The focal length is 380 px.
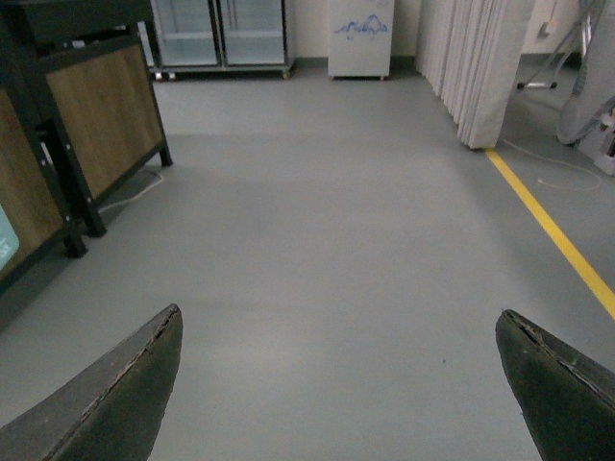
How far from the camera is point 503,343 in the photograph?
9.7 cm

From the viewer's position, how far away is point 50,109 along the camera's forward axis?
115.3cm

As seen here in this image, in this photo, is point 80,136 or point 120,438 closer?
point 120,438

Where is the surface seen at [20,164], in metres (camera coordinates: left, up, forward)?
(0.812, 0.200, 1.071)

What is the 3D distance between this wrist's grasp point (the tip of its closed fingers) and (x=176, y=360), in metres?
0.042

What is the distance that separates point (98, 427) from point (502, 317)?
9.4cm

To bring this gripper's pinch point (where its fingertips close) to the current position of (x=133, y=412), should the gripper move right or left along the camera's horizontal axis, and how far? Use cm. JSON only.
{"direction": "left", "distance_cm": 4.3}

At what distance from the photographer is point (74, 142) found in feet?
4.111

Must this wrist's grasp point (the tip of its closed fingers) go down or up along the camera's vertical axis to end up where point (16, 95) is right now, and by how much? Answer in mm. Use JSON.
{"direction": "up", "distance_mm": 409}

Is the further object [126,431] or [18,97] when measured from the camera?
[18,97]

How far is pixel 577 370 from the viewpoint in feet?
0.244

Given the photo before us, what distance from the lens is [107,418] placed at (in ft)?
0.224

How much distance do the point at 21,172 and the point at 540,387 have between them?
1.332 metres

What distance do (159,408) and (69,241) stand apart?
54.98 inches

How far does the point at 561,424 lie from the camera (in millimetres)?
77

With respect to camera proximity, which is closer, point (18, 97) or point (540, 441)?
point (540, 441)

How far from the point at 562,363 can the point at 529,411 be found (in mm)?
17

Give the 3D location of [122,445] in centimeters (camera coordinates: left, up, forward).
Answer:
(3.6, -4.1, 7.4)

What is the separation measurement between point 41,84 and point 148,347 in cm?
137.1

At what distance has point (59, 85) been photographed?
1187mm

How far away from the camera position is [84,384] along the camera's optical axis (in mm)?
70

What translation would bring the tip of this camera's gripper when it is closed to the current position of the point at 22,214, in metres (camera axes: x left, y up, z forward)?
(0.820, 0.081, 0.978)

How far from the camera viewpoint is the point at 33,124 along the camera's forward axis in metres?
1.101

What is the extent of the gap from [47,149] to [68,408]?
1.409 m

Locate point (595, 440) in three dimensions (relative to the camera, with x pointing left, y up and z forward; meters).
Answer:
(-0.053, -0.038, 0.070)
